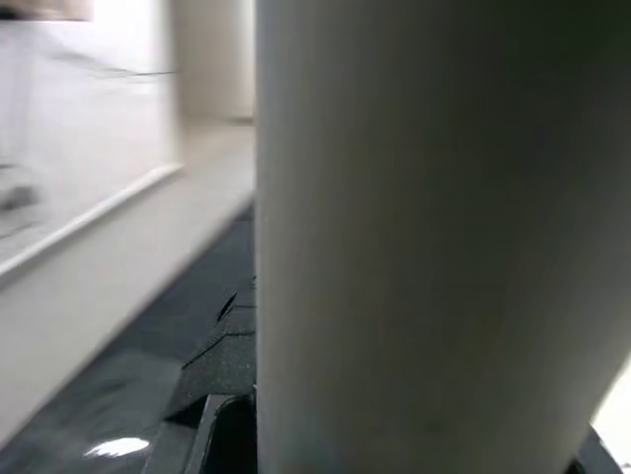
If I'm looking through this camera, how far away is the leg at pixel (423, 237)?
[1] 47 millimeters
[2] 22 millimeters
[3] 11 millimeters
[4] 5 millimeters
1
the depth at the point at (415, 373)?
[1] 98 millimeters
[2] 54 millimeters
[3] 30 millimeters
2
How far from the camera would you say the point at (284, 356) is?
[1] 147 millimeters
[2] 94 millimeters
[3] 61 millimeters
3
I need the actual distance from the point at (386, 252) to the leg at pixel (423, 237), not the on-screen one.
5 millimeters
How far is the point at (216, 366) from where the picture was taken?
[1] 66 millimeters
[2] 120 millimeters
1
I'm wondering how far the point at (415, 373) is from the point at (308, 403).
18 millimeters
